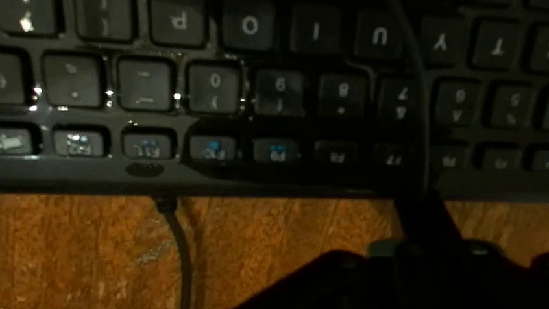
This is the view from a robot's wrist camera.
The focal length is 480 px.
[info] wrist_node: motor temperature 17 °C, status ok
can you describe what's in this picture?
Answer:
a black keyboard seen upside down with a cord coming out of its back edge, and dark gripper parts poking in at the bottom.
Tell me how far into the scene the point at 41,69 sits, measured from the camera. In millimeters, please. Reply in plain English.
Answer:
The point at 41,69 has a depth from the camera of 139 millimetres.
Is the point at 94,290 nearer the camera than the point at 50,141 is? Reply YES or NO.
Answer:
NO
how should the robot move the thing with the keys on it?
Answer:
slide it gently, without pressing keys or tugging the cord
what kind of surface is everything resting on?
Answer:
it looks like a brown wooden surface with visible grain.
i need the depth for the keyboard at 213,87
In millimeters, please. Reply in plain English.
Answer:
The keyboard at 213,87 lies at roughly 142 millimetres from the camera.
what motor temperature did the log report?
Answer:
17 °c
